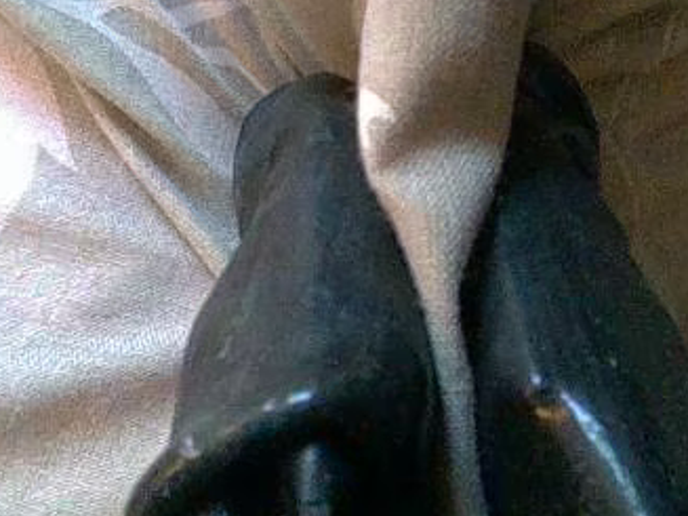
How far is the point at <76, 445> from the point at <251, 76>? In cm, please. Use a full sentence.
The segment joining the point at <76, 445> and the point at <251, 76> has a length of 4.3 centimeters.
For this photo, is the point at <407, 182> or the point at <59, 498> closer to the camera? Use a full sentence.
Between the point at <407, 182> and the point at <59, 498>, the lens is nearest to the point at <407, 182>.
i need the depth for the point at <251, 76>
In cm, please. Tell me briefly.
The depth of the point at <251, 76> is 8.8 centimeters.
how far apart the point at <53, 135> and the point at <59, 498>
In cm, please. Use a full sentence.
A straight line from the point at <53, 135> to the point at <59, 498> would be 4.0 centimeters long.
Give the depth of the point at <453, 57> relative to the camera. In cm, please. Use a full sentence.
Measured from the camera, the point at <453, 57> is 5.9 centimeters away.
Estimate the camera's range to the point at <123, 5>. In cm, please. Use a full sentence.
The range from the camera to the point at <123, 5> is 9.2 centimeters.
